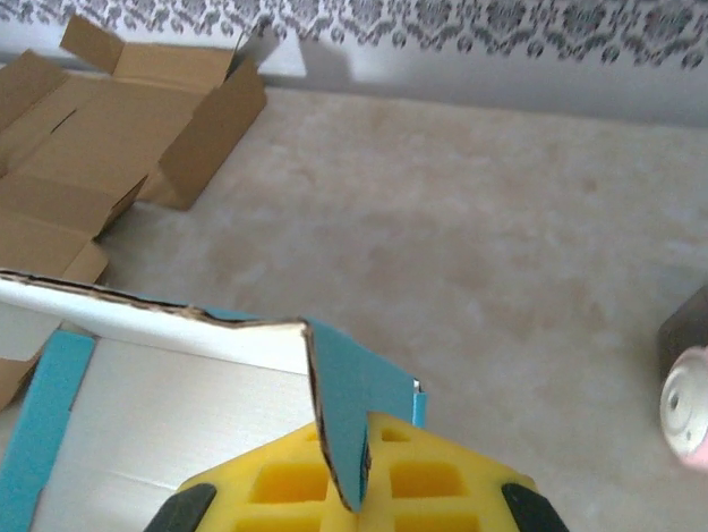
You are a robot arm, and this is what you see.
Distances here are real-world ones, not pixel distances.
Prompt: Give an estimate of the distance between the point at column 256, row 28 and the point at column 552, row 20.
Response: 27.3 centimetres

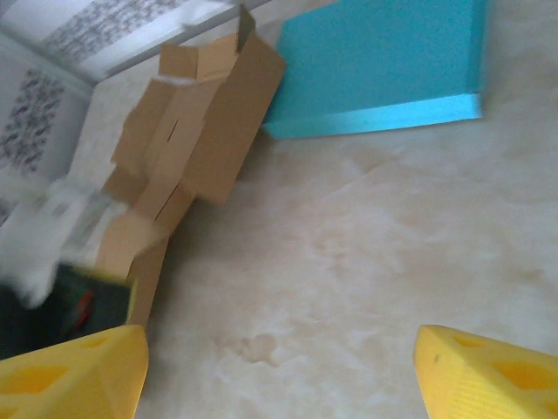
Prompt: Give an estimate of the distance between the point at column 489, row 242 and the point at column 442, row 400.
Response: 18.9 centimetres

